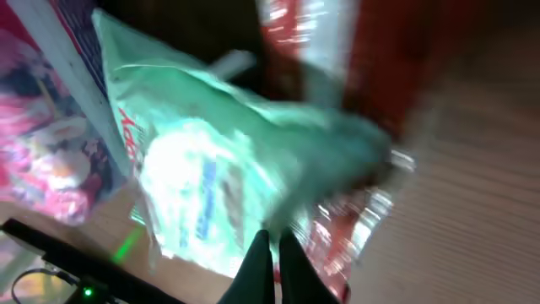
Question: How far in front of the tool tip does the orange-red packet located at 337,59 sit along the approach axis, ignoring sideways offset? No need to be exact.
Answer: Projected onto the approach axis, the distance from the fingertips to the orange-red packet located at 337,59 comes to 1 cm.

Question: Which way, and how far, should the hand shift sideways to be centered on the pink-red snack bag located at 42,152? No need to be exact.
Answer: The lateral shift required before the jaws line up with the pink-red snack bag located at 42,152 is 6 cm left.

Question: what in-plane offset gets the end effector aligned with the mint-green packet located at 219,160 in the wrist cam view
No need to be exact.
Answer: Depth aside, aligning with the mint-green packet located at 219,160 needs a move of 1 cm left and 3 cm up.

Question: I'm aiming for the orange-red packet located at 337,59: left or right from here?
Answer: To reach the orange-red packet located at 337,59, the hand has to go right.

